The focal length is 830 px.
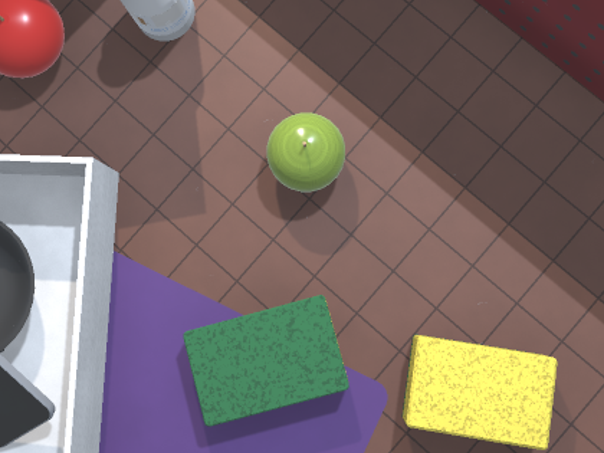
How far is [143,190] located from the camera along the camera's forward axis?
672mm

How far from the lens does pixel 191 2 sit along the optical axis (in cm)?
67.1

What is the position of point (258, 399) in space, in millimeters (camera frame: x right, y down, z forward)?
(-33, 128, 623)

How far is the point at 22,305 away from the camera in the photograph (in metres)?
0.646

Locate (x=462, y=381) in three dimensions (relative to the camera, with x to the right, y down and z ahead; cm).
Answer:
(11.6, 11.2, 61.0)

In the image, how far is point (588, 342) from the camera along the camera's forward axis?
0.649 m

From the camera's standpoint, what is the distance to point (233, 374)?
0.625 m

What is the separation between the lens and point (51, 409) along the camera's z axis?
0.624 m

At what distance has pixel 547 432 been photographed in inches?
23.83

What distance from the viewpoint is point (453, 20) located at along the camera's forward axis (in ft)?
2.214

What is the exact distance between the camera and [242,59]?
2.227 ft
